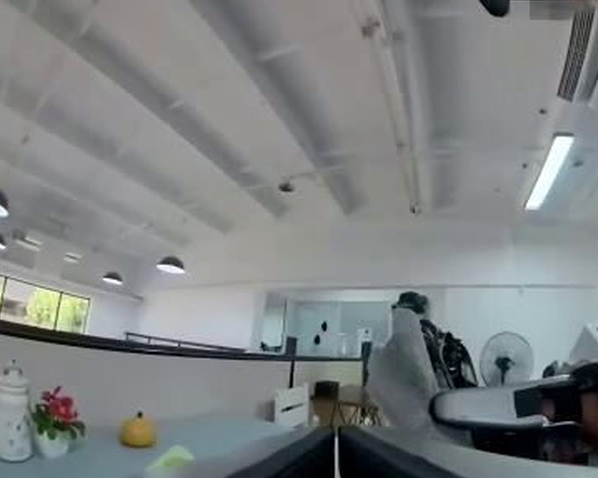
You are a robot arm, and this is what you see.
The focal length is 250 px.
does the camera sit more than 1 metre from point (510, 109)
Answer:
yes
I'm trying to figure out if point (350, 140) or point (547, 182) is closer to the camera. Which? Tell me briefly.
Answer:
Looks like point (547, 182).
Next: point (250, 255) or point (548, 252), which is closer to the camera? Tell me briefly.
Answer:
Looks like point (548, 252).
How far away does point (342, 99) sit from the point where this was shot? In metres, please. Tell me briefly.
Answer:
2.68 metres from the camera.
